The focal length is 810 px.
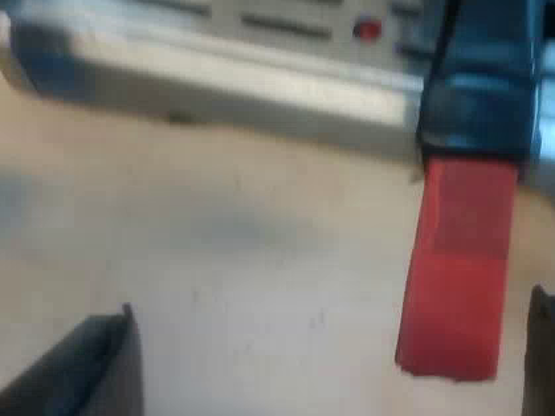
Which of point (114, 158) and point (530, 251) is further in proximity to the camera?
point (114, 158)

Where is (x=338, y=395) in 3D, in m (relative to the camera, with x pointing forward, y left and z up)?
(0.317, -0.024, -0.073)

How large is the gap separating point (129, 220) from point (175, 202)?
0.071ft

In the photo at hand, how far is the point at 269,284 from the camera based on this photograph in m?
0.337

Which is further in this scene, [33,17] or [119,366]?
[33,17]

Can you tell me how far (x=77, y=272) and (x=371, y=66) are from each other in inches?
6.16

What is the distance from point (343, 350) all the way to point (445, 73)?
0.163 meters

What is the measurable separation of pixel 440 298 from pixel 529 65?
2.27 inches

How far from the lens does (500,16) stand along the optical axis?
189mm

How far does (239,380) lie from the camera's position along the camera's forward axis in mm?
327

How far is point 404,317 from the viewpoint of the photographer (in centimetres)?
17.4

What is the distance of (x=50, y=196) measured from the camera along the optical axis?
1.215 feet

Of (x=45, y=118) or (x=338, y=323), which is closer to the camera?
(x=338, y=323)

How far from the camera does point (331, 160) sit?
1.138ft

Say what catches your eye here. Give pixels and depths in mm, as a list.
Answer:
- holder (490, 40): 186 mm

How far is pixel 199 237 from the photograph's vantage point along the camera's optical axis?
0.349m

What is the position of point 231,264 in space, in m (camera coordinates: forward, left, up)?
(0.343, 0.019, -0.024)

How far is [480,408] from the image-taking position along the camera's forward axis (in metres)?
0.304
